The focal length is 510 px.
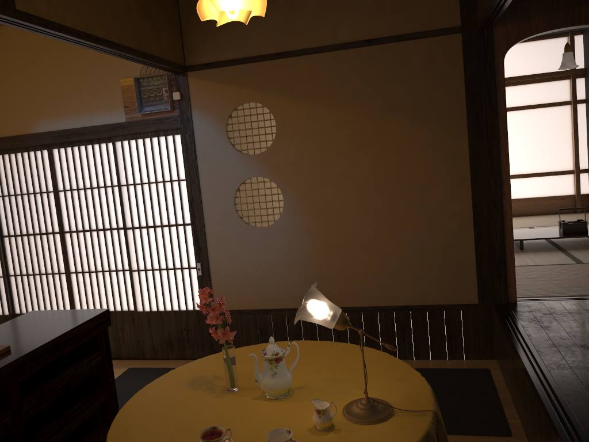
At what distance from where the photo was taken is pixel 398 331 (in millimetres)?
4019

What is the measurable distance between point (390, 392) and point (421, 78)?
96.6 inches

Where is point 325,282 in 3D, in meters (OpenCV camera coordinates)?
(0.25, 0.62, 4.11)

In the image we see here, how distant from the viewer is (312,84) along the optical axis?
3.95 m

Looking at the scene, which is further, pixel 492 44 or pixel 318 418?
pixel 492 44

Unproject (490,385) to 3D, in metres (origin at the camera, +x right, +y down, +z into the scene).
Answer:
(1.34, 1.22, 3.48)

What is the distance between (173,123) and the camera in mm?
4234

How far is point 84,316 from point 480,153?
2843 millimetres

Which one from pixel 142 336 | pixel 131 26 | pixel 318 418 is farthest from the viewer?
pixel 142 336

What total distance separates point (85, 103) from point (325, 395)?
343 centimetres

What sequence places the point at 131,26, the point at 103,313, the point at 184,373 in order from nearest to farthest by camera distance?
the point at 184,373
the point at 103,313
the point at 131,26

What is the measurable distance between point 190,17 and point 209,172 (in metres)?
1.25

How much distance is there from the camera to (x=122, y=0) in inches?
130

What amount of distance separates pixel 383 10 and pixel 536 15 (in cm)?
105

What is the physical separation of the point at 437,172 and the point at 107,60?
287cm

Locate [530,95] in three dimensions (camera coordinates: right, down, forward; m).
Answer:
(5.26, -2.47, 11.38)

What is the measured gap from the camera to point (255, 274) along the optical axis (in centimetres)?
424

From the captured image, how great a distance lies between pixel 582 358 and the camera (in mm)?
2775

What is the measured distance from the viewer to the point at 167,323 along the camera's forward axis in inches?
177

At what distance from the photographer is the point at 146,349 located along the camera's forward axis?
4.58 m

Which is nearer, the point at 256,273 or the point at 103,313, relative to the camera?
the point at 103,313

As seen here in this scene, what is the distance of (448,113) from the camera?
375cm

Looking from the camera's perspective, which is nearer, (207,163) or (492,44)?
(492,44)
